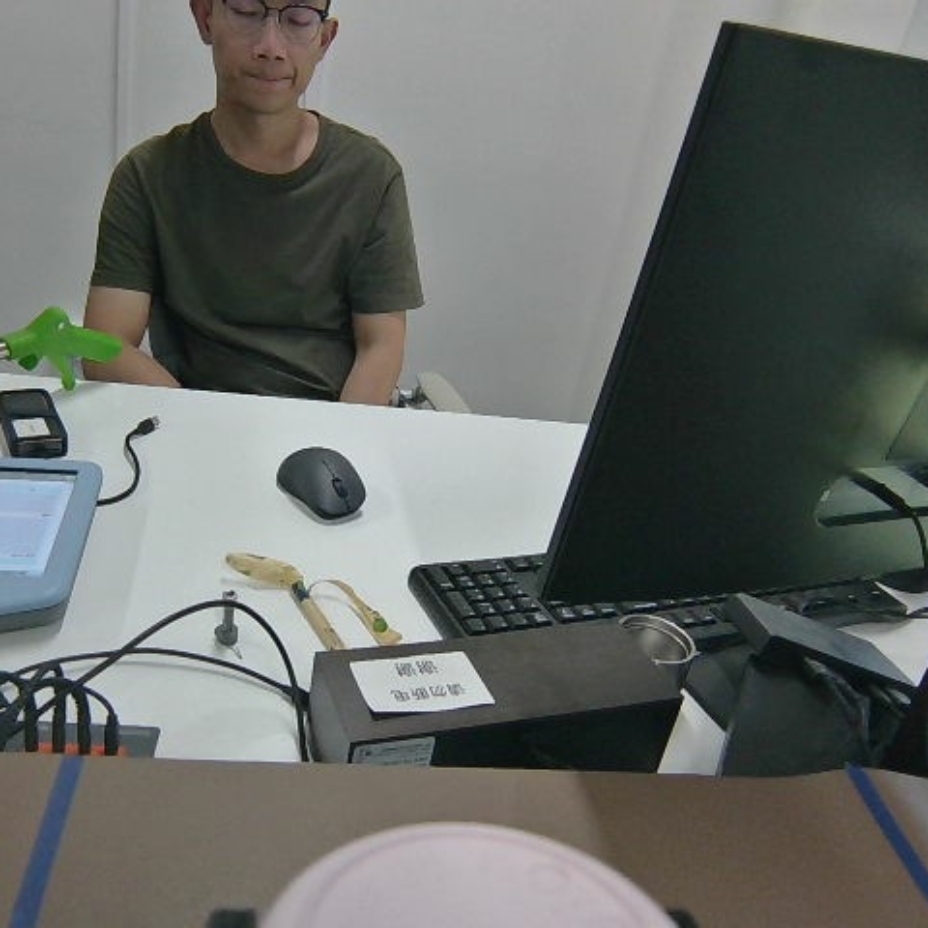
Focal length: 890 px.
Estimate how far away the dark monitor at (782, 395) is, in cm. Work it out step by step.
True span ≈ 31.1 cm
Edge pixels: (717, 593), (894, 57)
Span in pixels = √((894 − 717)² + (593 − 57)²) = 564 px
Depth = focal length × true span / span in pixels = 890 × 31.1 / 564 = 49.1 cm
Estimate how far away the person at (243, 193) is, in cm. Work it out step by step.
True span ≈ 43.9 cm
Edge pixels: (111, 182), (409, 207)
Span in pixels = √((409 − 111)² + (207 − 182)²) = 299 px
Depth = focal length × true span / span in pixels = 890 × 43.9 / 299 = 130.7 cm
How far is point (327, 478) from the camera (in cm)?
86.4
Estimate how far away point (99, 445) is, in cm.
91.4
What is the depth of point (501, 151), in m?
2.200
